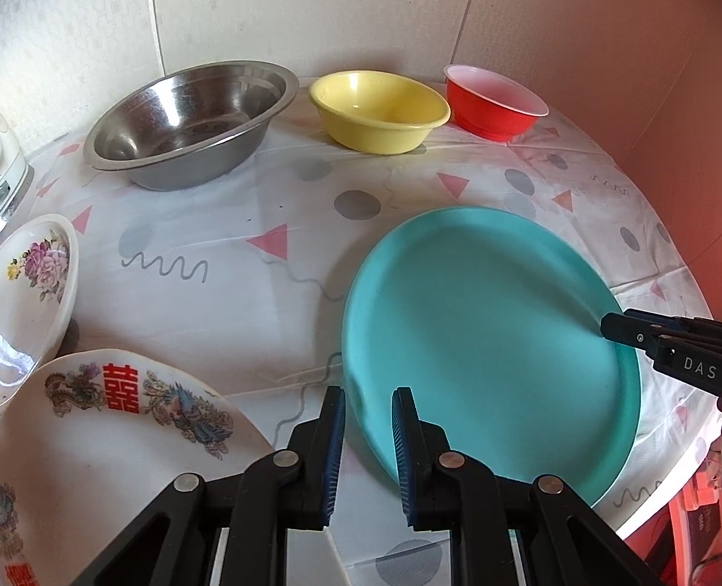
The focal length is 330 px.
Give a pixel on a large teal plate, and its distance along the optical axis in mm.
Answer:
[487,333], 174 mm

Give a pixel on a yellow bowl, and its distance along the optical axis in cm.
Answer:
[378,108], 27.5 cm

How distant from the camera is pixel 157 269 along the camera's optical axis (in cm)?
17.1

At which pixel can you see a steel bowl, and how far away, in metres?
(190, 121), 0.248 metres

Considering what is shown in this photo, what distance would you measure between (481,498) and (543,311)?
0.16m

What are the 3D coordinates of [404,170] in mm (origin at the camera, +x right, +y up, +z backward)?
(34, 96, -240)

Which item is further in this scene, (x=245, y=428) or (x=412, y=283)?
(x=412, y=283)

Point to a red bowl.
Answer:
(495, 101)

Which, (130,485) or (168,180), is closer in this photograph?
(130,485)

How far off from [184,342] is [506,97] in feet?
1.29

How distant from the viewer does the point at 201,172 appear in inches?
7.58

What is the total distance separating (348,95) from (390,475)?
0.29 meters

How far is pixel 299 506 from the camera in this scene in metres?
0.06

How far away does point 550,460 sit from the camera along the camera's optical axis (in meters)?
0.14

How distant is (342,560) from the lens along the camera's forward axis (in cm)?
10.6

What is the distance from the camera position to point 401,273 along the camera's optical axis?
18.4 cm

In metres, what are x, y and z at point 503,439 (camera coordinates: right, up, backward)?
(0.073, -0.075, -0.143)

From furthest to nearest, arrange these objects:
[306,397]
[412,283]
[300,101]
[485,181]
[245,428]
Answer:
1. [300,101]
2. [485,181]
3. [412,283]
4. [306,397]
5. [245,428]

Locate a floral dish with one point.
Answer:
(16,307)

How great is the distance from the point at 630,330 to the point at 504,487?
0.17 metres

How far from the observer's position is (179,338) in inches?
5.97

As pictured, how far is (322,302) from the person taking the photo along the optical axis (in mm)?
172
